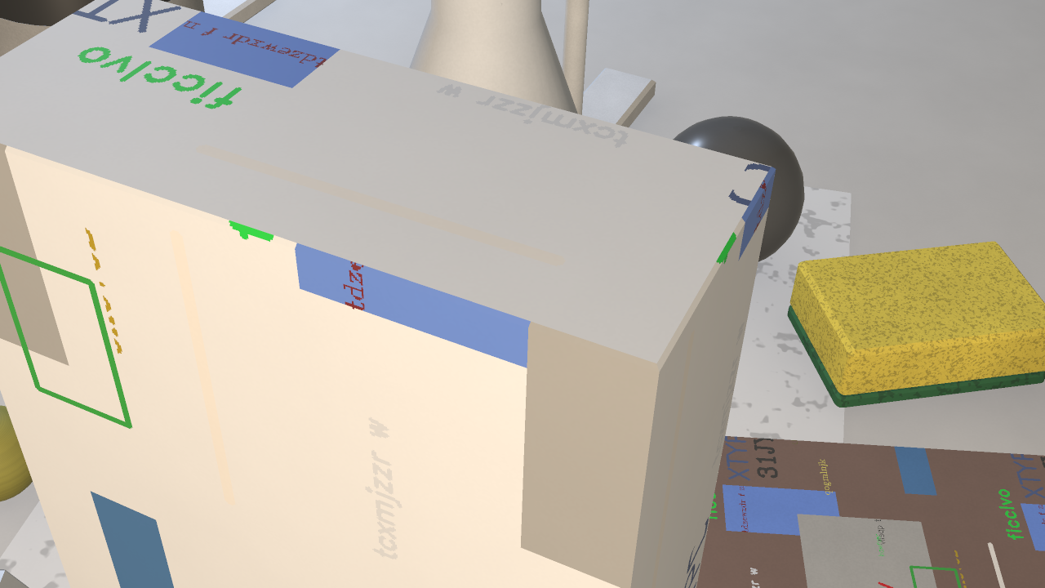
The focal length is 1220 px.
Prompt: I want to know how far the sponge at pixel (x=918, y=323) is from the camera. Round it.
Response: 0.47 m

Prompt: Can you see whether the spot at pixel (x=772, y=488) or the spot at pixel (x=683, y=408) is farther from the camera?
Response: the spot at pixel (x=772, y=488)

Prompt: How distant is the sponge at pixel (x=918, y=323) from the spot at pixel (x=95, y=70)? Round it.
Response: 0.33 m

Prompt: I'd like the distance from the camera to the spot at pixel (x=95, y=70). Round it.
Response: 0.25 m

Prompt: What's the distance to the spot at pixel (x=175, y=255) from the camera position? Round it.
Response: 0.23 m

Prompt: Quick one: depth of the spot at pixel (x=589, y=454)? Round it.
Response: 0.21 m

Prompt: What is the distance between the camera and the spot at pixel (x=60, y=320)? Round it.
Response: 0.26 m

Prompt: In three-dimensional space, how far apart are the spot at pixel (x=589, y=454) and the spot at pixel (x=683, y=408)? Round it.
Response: 0.02 m

